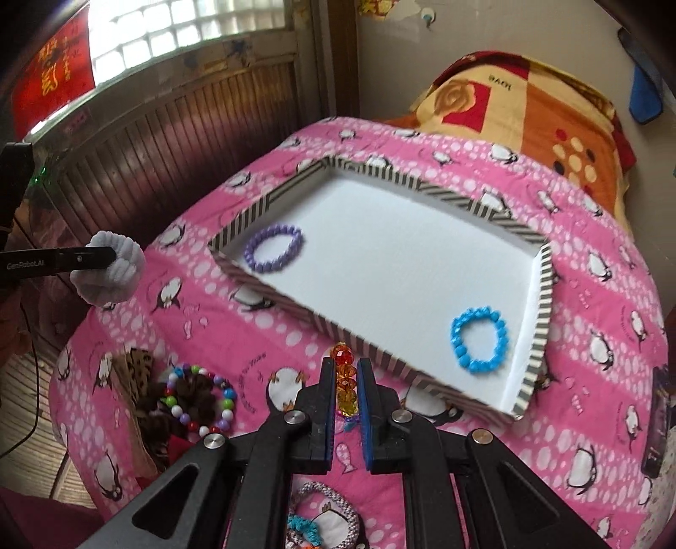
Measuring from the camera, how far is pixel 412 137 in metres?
0.412

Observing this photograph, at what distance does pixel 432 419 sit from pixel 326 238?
8.47 inches

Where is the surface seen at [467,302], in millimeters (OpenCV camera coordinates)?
(124, 3, 232)

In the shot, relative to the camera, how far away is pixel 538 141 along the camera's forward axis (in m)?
0.323

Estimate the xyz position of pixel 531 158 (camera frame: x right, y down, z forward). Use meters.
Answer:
(0.351, -0.258, 0.328)

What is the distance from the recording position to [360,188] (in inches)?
13.49

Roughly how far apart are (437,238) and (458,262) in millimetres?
40

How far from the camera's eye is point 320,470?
66 mm

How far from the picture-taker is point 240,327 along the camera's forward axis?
0.232 meters

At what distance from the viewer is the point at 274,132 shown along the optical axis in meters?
0.560

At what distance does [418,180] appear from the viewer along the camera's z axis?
296mm

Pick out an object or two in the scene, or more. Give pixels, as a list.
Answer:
- amber bead bracelet (344, 380)
- purple bracelet (273, 247)
- blue bracelet (480, 338)
- multicolour bead bracelet (199, 399)

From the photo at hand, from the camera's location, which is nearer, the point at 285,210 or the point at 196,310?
the point at 196,310

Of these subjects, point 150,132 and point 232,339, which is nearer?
point 232,339

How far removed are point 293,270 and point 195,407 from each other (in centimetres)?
16.3

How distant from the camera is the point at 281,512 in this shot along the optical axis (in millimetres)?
45

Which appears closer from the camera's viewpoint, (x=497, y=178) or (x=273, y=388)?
(x=273, y=388)

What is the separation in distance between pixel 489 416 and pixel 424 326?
0.320 feet
